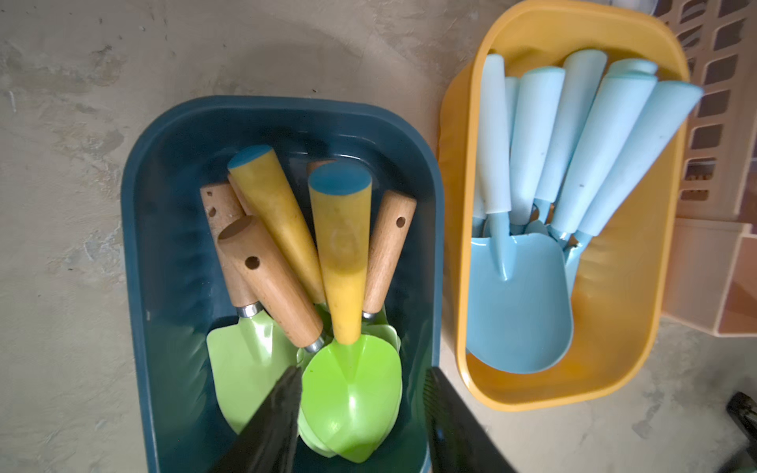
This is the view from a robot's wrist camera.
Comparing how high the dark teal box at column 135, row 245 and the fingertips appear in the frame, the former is higher.
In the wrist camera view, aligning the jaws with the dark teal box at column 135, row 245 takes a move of 0.109 m to the left and 0.026 m up.
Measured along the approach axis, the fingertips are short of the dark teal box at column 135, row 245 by 0.045 m.
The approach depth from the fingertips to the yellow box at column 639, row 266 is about 0.105 m.
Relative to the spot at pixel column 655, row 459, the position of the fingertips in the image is higher.
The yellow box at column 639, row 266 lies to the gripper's right.
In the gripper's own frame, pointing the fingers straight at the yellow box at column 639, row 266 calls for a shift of 0.207 m to the right and 0.026 m down.
